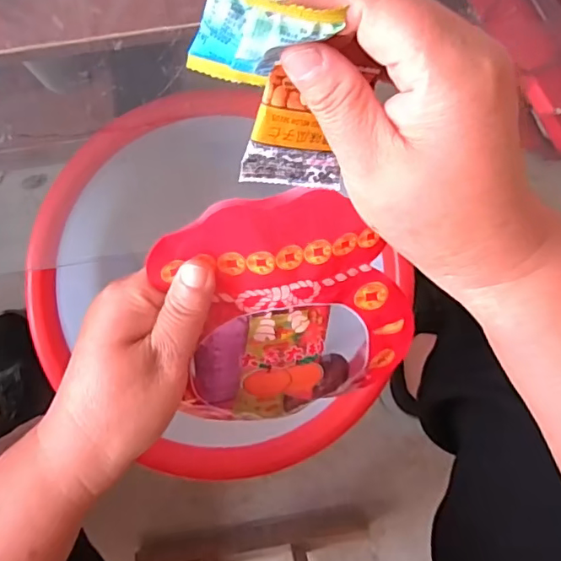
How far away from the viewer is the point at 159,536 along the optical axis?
77.5 centimetres

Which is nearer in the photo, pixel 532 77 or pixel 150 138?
pixel 150 138

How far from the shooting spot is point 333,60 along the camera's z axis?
187 millimetres

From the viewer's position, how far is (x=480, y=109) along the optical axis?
17.7 cm

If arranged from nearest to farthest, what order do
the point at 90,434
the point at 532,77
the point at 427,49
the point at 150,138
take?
the point at 427,49
the point at 90,434
the point at 150,138
the point at 532,77

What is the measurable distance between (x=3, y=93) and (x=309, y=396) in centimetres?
53.3

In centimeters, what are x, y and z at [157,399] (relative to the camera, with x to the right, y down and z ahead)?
(-6.0, 5.6, 25.1)

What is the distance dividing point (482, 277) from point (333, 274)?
7.9cm

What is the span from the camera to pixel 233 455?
518mm

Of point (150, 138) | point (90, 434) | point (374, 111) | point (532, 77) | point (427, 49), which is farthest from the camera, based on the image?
point (532, 77)

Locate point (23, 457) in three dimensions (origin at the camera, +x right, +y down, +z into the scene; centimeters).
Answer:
(-12.6, 8.5, 25.1)

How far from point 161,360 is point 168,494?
1.966 feet

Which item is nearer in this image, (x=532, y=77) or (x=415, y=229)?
(x=415, y=229)

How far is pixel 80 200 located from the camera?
48.9 centimetres

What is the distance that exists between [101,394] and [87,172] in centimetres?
30.4

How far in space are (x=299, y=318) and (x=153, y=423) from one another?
93mm

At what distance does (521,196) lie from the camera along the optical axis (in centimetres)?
20.7

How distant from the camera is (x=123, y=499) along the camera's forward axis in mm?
754

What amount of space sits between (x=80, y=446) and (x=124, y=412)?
0.03 m

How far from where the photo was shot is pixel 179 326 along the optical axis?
255 millimetres

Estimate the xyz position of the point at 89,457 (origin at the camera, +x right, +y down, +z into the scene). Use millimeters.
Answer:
(-90, 81, 245)

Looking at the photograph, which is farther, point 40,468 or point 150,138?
point 150,138

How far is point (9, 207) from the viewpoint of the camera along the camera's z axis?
70.9cm
